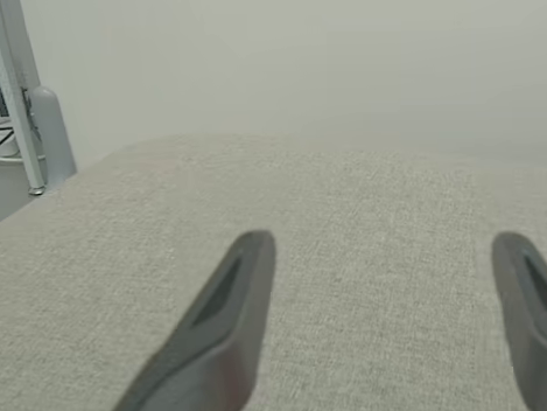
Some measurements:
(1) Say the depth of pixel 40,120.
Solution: About 102 cm
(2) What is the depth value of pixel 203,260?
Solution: About 31 cm
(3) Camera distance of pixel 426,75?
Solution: About 69 cm
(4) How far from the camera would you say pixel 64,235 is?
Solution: About 36 cm
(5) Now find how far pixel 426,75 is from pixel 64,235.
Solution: About 49 cm
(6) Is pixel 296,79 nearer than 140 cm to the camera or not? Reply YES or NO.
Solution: YES
